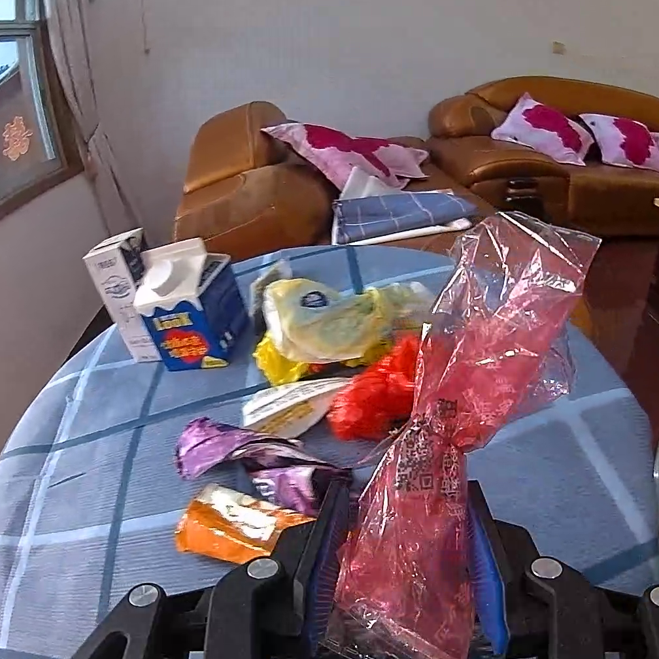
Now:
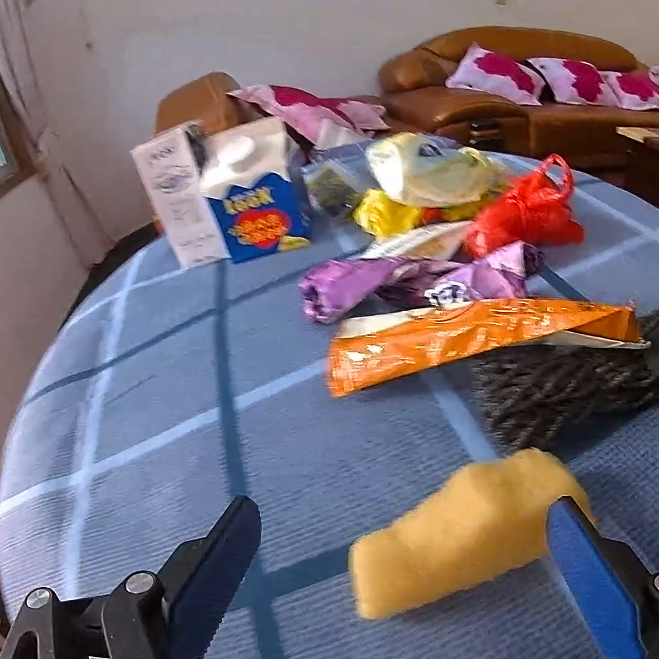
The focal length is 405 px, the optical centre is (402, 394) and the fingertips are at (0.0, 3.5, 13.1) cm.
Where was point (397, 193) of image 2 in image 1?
[279, 344]
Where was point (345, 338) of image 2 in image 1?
[196, 501]
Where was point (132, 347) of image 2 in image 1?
[77, 436]
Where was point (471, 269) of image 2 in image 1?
[279, 477]
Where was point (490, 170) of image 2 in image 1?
[386, 318]
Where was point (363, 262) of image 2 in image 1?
[217, 432]
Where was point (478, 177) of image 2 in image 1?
[368, 329]
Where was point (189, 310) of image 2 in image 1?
[122, 414]
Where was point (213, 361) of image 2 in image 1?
[119, 479]
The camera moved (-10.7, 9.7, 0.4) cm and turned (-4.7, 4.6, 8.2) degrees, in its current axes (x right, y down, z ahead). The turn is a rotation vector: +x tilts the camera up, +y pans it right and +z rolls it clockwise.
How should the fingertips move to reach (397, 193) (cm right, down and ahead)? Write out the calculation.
In image 1: (279, 344)
Lens distortion: noticeable, but triangulation still works here
With the camera's turn undone = (279, 344) rotated by (4.7, -4.6, -8.2) degrees = (232, 329)
Shift in x = 232 - 397 = -165 px
Pixels from centre = 232 - 402 = -170 px
Depth = (focal length * move right - pixels from centre * move ahead) / shift = (405 * (-10.7) - (-170) * 0.4) / (-165) = (-4333.5 - (-68)) / (-165) = -4265.5 / (-165) = 25.9 cm
Right of the camera ~ -0.3 cm
Down from the camera ~ -14.2 cm
Offset = (right, down, depth) - fingertips = (-0.3, -14.2, 25.9) - (0.0, 3.5, 13.1) = (-0.3, -17.7, 12.8) cm
Between the fingers? no
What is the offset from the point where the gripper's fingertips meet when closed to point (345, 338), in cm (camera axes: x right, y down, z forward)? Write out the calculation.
In image 1: (196, 501)
Lens distortion: too large to triangulate
Depth ~ 20.0 cm
Right of the camera = (x - centre x) * depth / focal length = (345 - 402) * 20.0 / 405 = -2.8 cm
Down from the camera = (y - centre y) * depth / focal length = (338 - 394) * 20.0 / 405 = -2.8 cm
Offset = (right, down, depth) - fingertips = (-2.8, -2.8, 20.0) - (0.0, 3.5, 13.1) = (-2.8, -6.3, 6.9) cm
Between the fingers? no
